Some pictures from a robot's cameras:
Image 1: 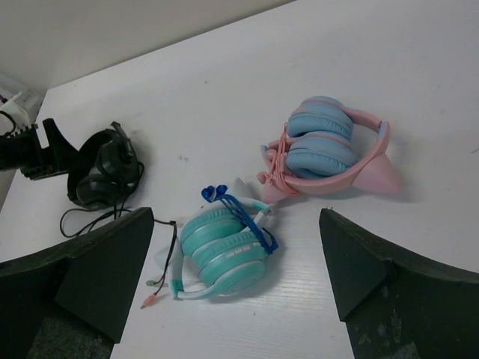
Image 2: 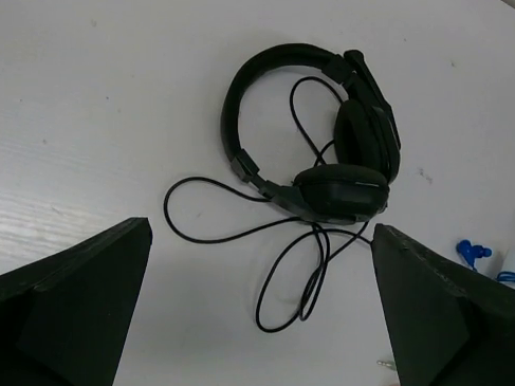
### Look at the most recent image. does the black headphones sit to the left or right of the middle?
right

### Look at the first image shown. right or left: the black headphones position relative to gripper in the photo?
left

